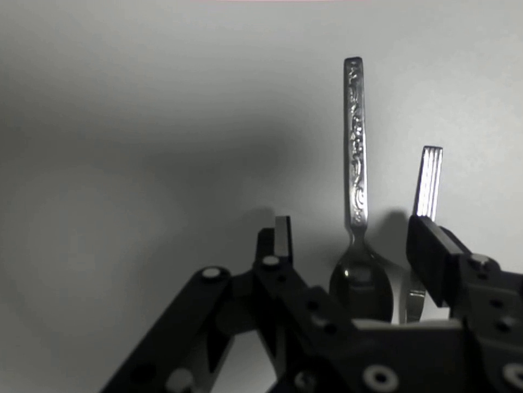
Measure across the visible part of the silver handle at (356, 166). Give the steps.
True size ≈ 7.9 cm
Opposite edges: (353, 57), (358, 229)
Size in the image = √((358 − 353)² + (229 − 57)²) = 172 px
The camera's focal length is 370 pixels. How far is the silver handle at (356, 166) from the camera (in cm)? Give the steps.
Distance from the camera = focal length × true size / size in the image = 370 × 7.9 / 172 = 17.0 cm
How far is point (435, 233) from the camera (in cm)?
14.3
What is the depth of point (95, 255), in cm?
18.7
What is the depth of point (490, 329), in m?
0.08
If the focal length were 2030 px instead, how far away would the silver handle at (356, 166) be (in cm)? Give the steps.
Distance from the camera = focal length × true size / size in the image = 2030 × 7.9 / 172 = 93.2 cm
